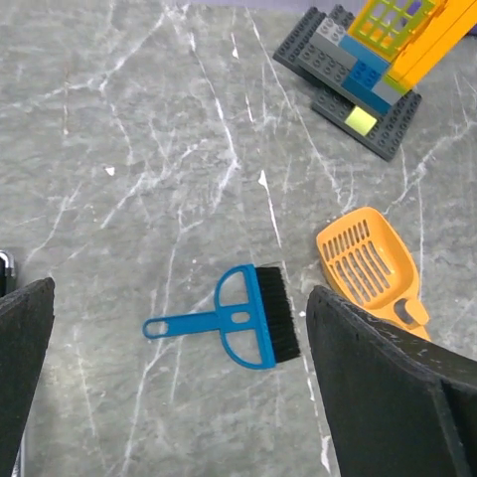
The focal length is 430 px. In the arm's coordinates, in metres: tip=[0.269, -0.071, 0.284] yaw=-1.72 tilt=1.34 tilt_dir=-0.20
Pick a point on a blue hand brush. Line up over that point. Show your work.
Blue hand brush: at (267, 310)
Spot straight below the gripper: (123, 385)
Gap right in the picture ≈ 0.142 m
Gap up in the picture ≈ 0.079 m
Picture right, in the arm's axes = (cos(yaw), sin(yaw)) = (cos(-1.72), sin(-1.72)) = (-0.149, -0.989)
Picture up, in the arm's axes = (-sin(yaw), cos(yaw)) = (0.989, -0.149)
Move = gap right × picture right + gap up × picture up = 0.142 × (-0.149, -0.989) + 0.079 × (0.989, -0.149) = (0.057, -0.152) m
New position = tip + move = (0.269, -0.071) + (0.057, -0.152) = (0.326, -0.223) m
Distance to move = √(0.057² + (-0.152)²) = 0.162 m
Lined up to begin with (within 0.02 m)? 0.162 ≥ 0.02, so no
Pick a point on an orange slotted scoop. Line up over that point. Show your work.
Orange slotted scoop: at (367, 258)
Spot straight below the gripper: (123, 385)
Gap right in the picture ≈ 0.268 m
Gap up in the picture ≈ 0.149 m
Picture right, in the arm's axes = (cos(yaw), sin(yaw)) = (cos(-1.72), sin(-1.72)) = (-0.149, -0.989)
Picture up, in the arm's axes = (-sin(yaw), cos(yaw)) = (0.989, -0.149)
Move = gap right × picture right + gap up × picture up = 0.268 × (-0.149, -0.989) + 0.149 × (0.989, -0.149) = (0.107, -0.287) m
New position = tip + move = (0.269, -0.071) + (0.107, -0.287) = (0.376, -0.358) m
Distance to move = √(0.107² + (-0.287)²) = 0.306 m
Lined up to begin with (within 0.02 m)? 0.306 ≥ 0.02, so no
